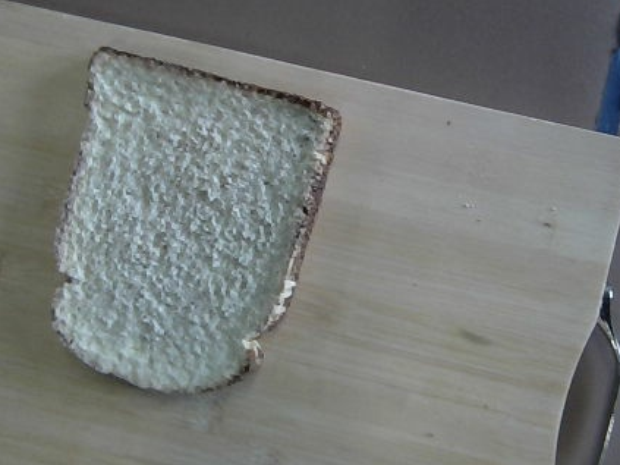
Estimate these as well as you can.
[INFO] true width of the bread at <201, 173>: 10.7 cm.
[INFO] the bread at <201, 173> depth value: 29.8 cm.
